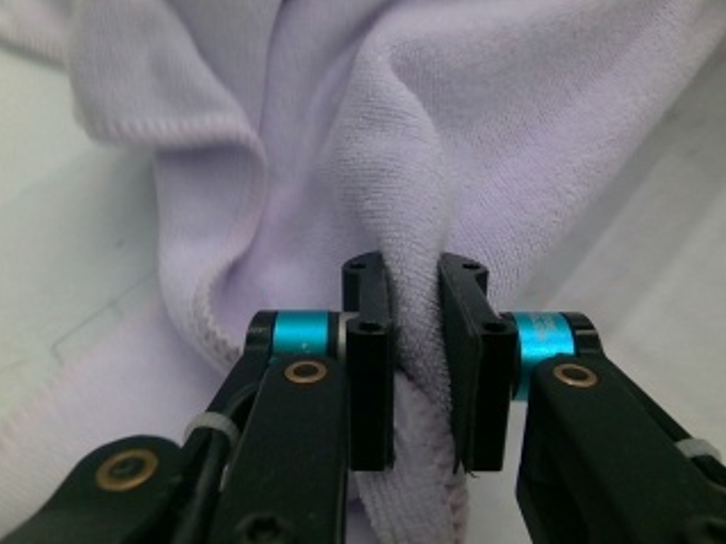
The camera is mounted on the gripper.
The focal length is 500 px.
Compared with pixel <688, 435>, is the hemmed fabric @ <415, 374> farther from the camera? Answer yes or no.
Yes.
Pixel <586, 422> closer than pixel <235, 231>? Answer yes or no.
Yes.
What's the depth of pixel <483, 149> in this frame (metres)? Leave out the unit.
0.133
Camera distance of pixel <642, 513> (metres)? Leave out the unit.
0.048
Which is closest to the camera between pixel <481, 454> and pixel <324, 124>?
pixel <481, 454>
